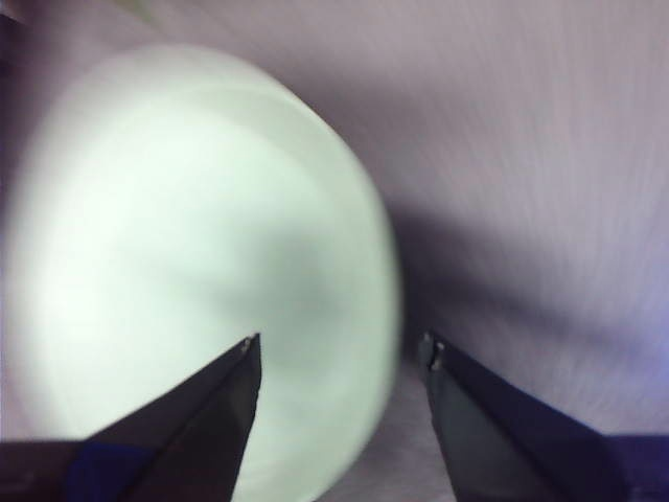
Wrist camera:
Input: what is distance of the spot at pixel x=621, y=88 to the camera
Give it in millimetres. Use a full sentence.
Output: The camera sees the spot at pixel x=621, y=88 at a depth of 177 millimetres.
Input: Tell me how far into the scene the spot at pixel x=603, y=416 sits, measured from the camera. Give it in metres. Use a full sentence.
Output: Along the camera's viewing axis, the spot at pixel x=603, y=416 is 0.177 metres out.
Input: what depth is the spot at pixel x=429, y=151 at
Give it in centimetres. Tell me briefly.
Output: The depth of the spot at pixel x=429, y=151 is 20.5 centimetres.
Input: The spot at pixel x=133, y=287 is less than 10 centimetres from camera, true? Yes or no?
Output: no
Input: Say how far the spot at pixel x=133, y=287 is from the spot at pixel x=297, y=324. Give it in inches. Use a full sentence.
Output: Taking depth into account, the spot at pixel x=133, y=287 and the spot at pixel x=297, y=324 are 4.1 inches apart.
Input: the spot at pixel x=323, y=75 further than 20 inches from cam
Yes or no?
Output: no
